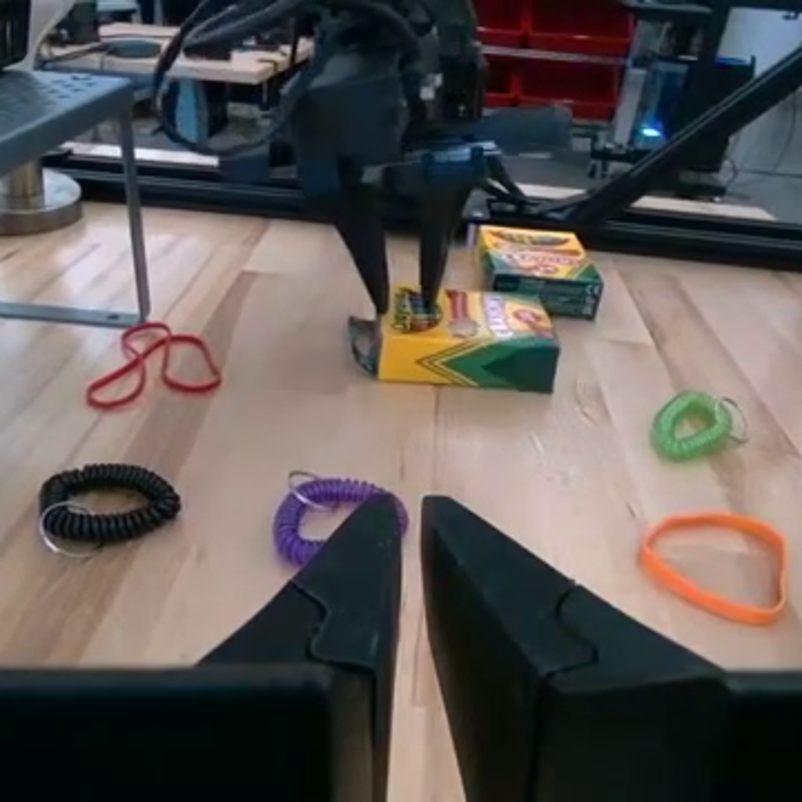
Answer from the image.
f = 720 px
**Question:** Is the black coil at column 101, row 531 lost if only the right half of the frame is kept?
**Answer:** Yes

**Question:** If the black coil at column 101, row 531 tows the purple coil at column 324, row 491 behind it, which way is the pair heading in the image, right or left?
**Answer:** Left

